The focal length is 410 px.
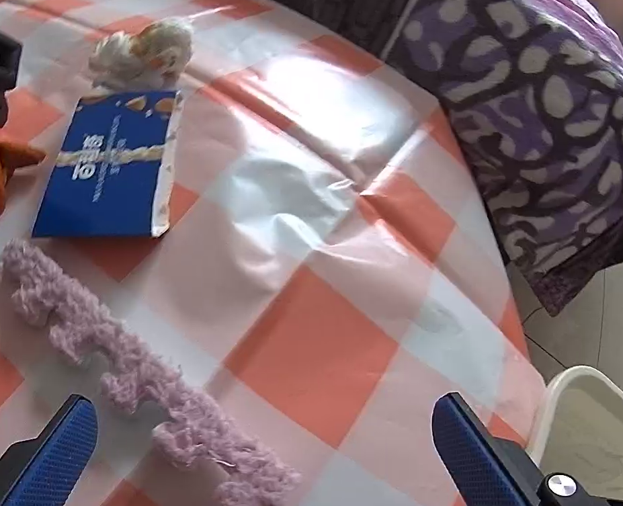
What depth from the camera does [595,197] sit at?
299mm

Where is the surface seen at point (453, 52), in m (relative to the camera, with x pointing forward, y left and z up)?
(0.324, -0.130, 0.179)

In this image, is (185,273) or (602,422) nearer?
(185,273)

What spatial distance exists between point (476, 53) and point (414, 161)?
15.4 cm

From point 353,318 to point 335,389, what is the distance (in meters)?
0.032

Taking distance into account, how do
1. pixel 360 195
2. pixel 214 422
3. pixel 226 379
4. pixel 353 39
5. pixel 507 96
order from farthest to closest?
pixel 353 39 → pixel 507 96 → pixel 360 195 → pixel 226 379 → pixel 214 422

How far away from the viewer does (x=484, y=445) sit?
3.25 inches

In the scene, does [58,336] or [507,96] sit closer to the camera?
[58,336]

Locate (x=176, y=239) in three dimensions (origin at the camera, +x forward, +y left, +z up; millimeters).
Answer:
(174, 59, 6)

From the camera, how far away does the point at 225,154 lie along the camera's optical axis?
203 millimetres

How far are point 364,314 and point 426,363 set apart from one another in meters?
0.036

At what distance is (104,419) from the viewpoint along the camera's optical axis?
4.97 inches

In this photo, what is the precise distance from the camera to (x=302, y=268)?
0.179 metres

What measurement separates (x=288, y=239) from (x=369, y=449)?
9.6cm

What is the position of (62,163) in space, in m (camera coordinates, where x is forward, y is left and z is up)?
(0.163, 0.113, 0.044)

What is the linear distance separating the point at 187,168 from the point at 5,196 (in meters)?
0.094

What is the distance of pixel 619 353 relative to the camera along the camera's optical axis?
580 mm

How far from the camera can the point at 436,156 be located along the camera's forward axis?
0.274 m

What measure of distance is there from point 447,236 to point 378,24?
0.225 meters

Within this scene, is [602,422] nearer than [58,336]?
No

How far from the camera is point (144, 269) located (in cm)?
16.4

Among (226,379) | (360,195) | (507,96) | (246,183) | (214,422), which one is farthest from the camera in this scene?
(507,96)

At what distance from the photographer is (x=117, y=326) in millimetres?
135
